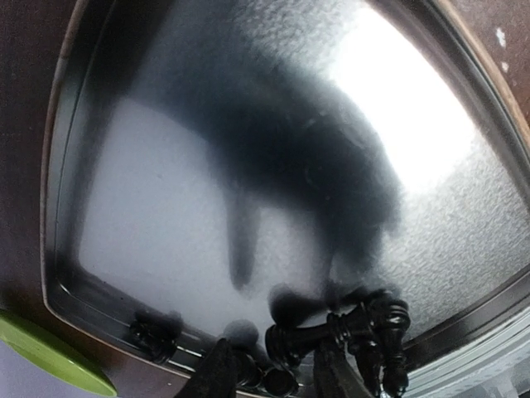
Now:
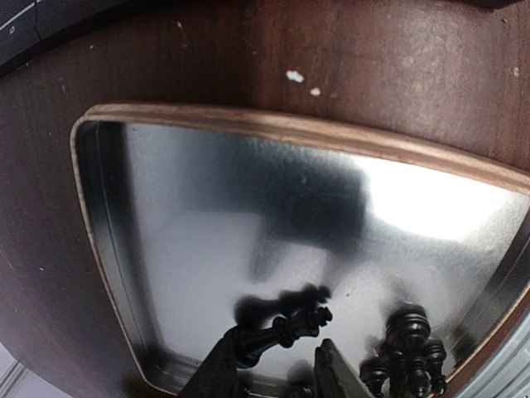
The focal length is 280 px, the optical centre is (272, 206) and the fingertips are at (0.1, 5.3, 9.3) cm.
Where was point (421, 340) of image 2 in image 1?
[401, 334]
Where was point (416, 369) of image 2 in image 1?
[396, 366]
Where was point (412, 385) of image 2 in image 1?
[392, 384]
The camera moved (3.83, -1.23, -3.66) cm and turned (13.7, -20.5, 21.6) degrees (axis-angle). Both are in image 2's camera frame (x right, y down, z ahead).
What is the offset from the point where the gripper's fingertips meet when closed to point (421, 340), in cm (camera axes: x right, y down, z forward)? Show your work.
Match in image 1: (401, 334)
Lens distortion: significant, but it mostly cancels in the depth
Without the rotation = (401, 334) rotated by (-13.7, 20.5, -21.6) degrees = (677, 376)
Shift in x = 677 - 421 = 256 px
Pixels from centre = 677 - 272 = 405 px
Depth = (focal length * move right - pixels from centre * move ahead) / shift = (280 * 3.83 - 405 * (-3.66)) / 256 = (1072.4 - (-1482.3)) / 256 = 2554.7 / 256 = 10.0 cm
Right of the camera ≈ 6.4 cm
Down from the camera ≈ 5.7 cm
From the fingertips = (right, down, depth) - fingertips = (6.4, 5.7, 10.0) - (0.1, 5.3, 9.3) = (6.3, 0.4, 0.7) cm
Would the fingertips close on that exact spot? no
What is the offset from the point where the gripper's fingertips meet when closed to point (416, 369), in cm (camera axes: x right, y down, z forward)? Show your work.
Match in image 1: (396, 366)
Lens distortion: too large to triangulate
Depth by eye ≈ 8.4 cm
Right of the camera ≈ 5.5 cm
Down from the camera ≈ 6.2 cm
From the fingertips = (right, down, depth) - fingertips = (5.5, 6.2, 8.4) - (0.1, 5.3, 9.3) = (5.4, 0.9, -0.9) cm
Would the fingertips close on that exact spot? no
